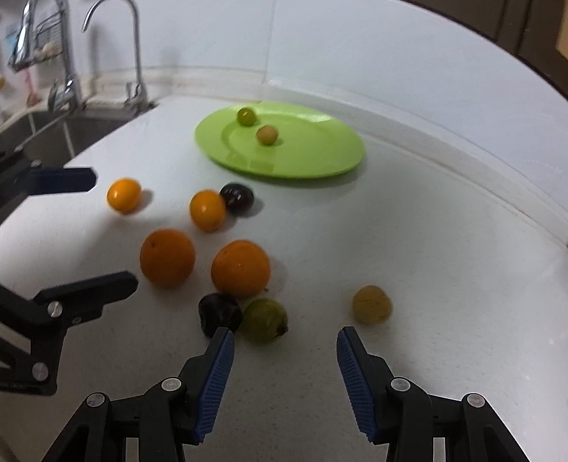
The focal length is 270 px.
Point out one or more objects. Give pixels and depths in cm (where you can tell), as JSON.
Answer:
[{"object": "counter", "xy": [434, 266], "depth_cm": 22.8}, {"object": "dark plum", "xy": [219, 313], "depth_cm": 14.9}, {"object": "plate", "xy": [316, 153], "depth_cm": 32.9}, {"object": "dull green fruit", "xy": [265, 321], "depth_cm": 14.9}, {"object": "tan fruit", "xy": [372, 304], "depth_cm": 16.7}, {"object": "sink", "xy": [64, 136]}]

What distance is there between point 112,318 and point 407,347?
214 mm

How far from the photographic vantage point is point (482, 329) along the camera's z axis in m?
0.183

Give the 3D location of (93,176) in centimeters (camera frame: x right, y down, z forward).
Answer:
(-12.7, -4.1, 14.5)

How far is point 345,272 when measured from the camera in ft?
0.689

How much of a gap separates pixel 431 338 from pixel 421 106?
362 mm

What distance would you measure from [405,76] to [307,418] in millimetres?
452

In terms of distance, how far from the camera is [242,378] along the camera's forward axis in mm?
142

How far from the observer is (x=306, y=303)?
186 millimetres

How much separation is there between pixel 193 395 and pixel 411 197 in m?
0.315

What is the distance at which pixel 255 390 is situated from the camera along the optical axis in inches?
5.43

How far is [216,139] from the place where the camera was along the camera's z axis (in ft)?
1.034

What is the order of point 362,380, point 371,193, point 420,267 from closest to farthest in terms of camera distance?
point 362,380, point 420,267, point 371,193

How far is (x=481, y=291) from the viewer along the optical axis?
0.215m

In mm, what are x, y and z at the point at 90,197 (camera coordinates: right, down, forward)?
(-211, -43, 239)

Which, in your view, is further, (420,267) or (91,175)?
(420,267)

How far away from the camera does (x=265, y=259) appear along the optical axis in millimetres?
171

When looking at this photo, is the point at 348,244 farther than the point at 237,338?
Yes
